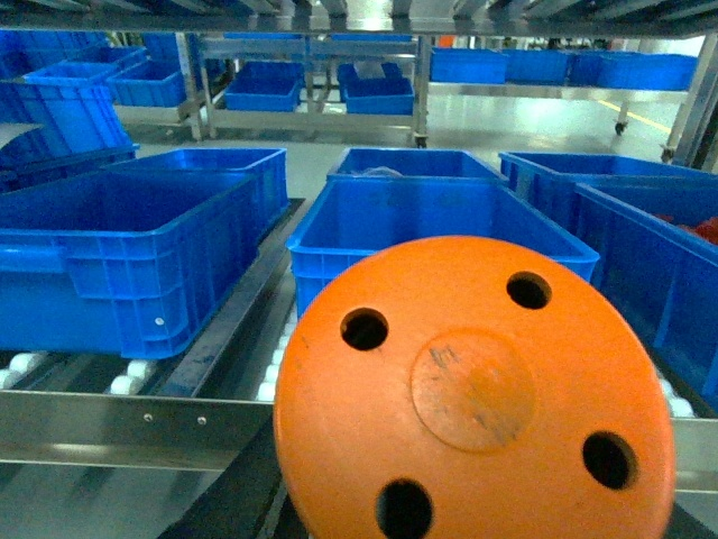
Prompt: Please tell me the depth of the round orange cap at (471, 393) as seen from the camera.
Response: 7.3 cm

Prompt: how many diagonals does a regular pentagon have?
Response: a regular pentagon has five diagonals.

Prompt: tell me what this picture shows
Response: it shows a warehouse-like space with blue plastic bins on racks and rollers, and a round orange piece with four dark holes close to the camera.

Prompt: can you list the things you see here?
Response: there's a round orange object with dark holes, lots of blue plastic bins, metal racks and white rollers.

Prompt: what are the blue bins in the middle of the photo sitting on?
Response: they're sitting on a metal roller conveyor with white rollers.

